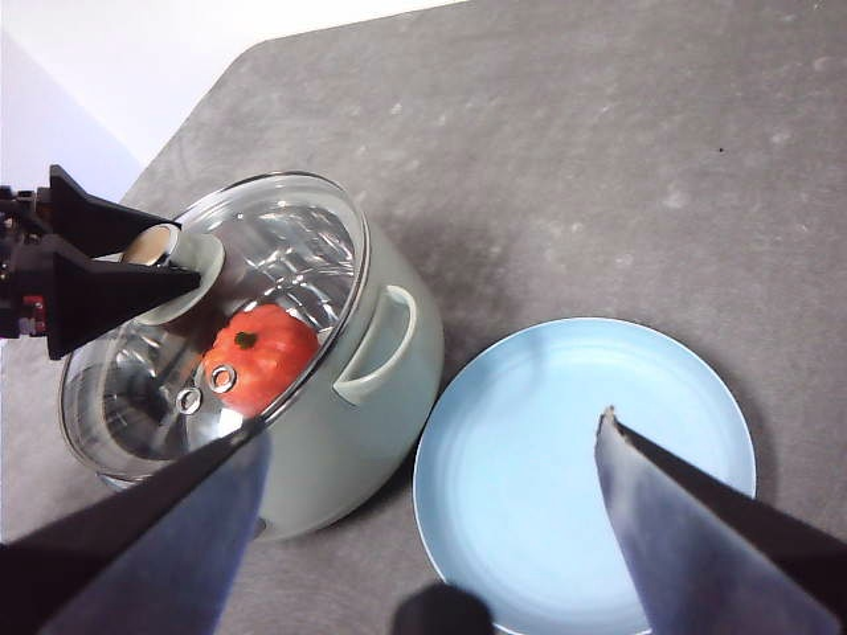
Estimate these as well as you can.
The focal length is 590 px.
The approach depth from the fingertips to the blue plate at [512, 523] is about 181 millimetres.
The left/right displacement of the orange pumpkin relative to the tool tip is 111 millimetres left.
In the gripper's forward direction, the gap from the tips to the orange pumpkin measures 250 millimetres.
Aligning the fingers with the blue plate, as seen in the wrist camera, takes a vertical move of 180 millimetres down.
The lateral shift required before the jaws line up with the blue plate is 49 millimetres right.
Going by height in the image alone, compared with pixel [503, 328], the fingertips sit lower.
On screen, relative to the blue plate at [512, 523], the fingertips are higher.
